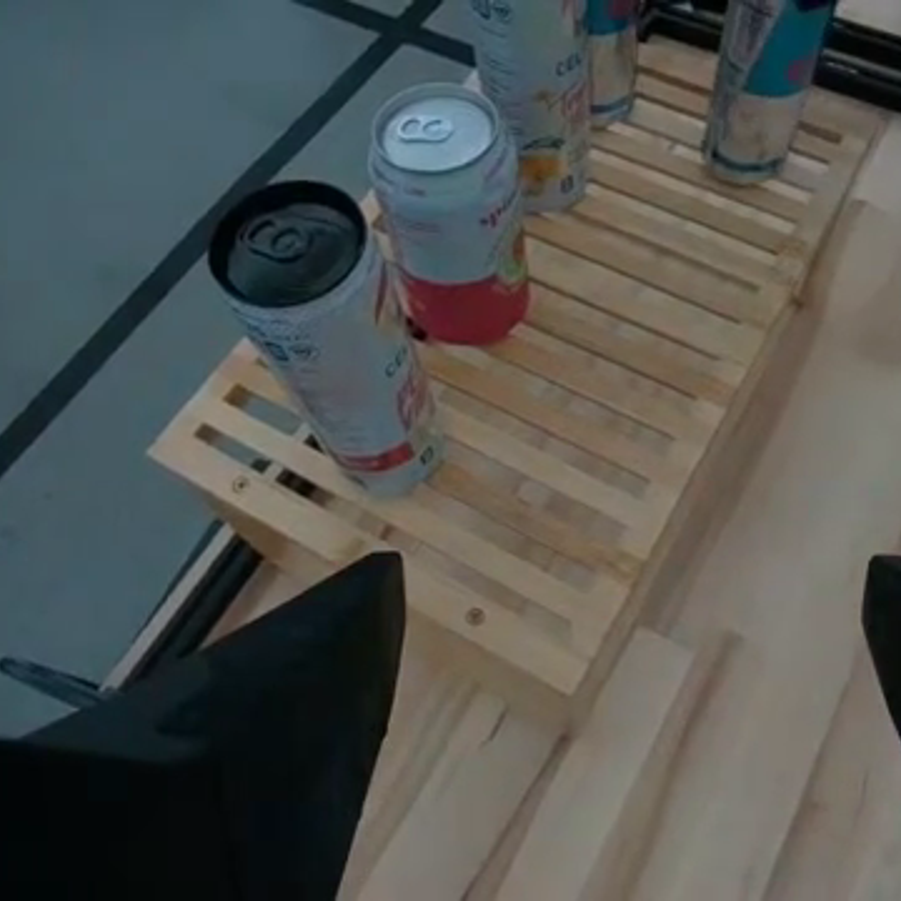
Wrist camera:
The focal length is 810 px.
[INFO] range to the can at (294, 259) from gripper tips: 21.3 cm
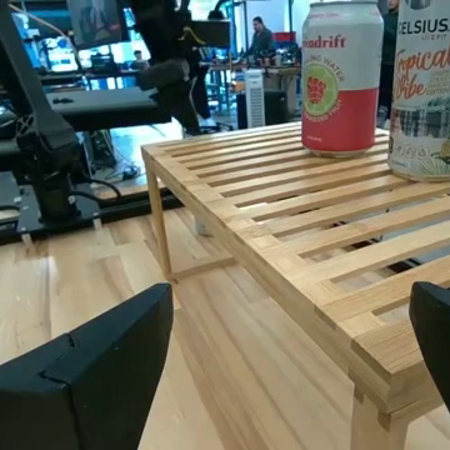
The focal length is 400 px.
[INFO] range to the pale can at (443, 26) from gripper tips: 21.3 cm
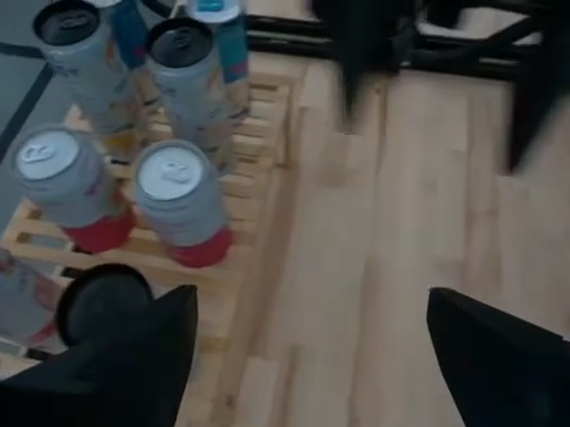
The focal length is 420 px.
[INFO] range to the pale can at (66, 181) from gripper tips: 28.1 cm
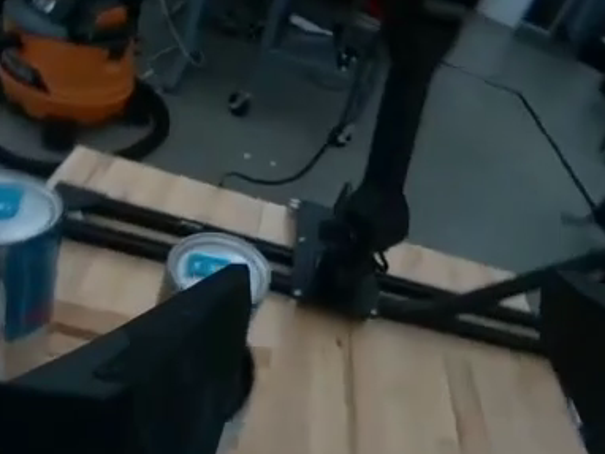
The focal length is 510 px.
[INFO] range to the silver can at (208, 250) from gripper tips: 18.4 cm
